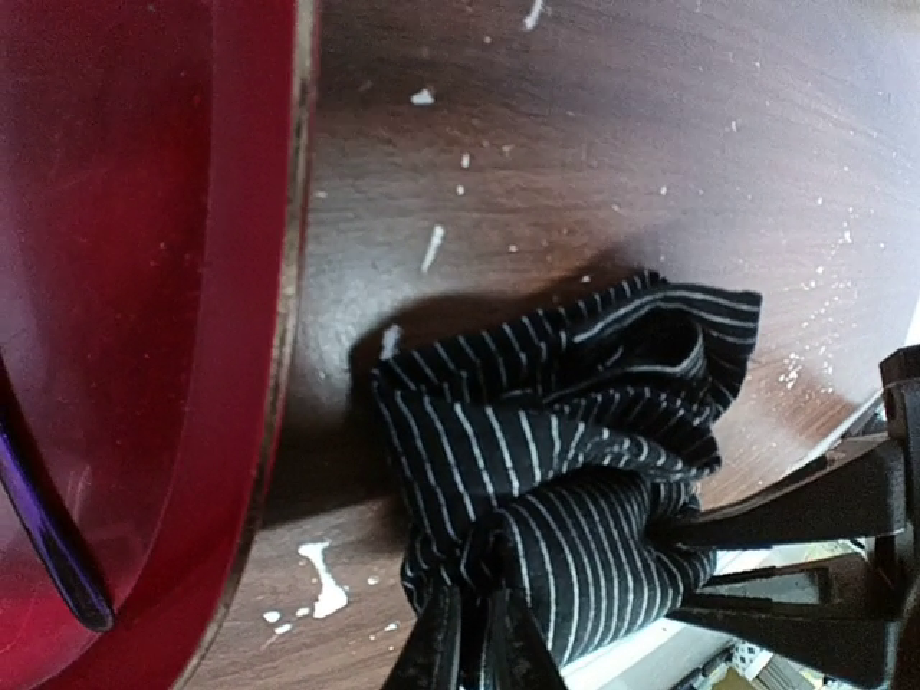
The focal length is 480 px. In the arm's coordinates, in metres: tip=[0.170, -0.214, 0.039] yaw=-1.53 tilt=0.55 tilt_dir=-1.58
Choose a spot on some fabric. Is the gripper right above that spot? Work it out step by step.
Fabric: pixel (551, 431)
Going straight down, the gripper lands at: (408, 510)
Error right in the picture ~ 0.024 m
Error up in the picture ~ 0.031 m
Picture right, in the arm's axes = (cos(yaw), sin(yaw)) = (cos(-1.53), sin(-1.53)) = (0.041, -0.999)
Picture up, in the arm's axes = (-sin(yaw), cos(yaw)) = (0.999, 0.041)
Move = error right * picture right + error up * picture up = 0.024 * (0.041, -0.999) + 0.031 * (0.999, 0.041) = (0.032, -0.023) m
Target = tip + move = (0.170, -0.214) + (0.032, -0.023) = (0.202, -0.237) m
Distance to move = sqrt(0.032**2 + (-0.023)**2) = 0.039 m
Lined up (within 0.02 m)? 0.039 >= 0.02, so no
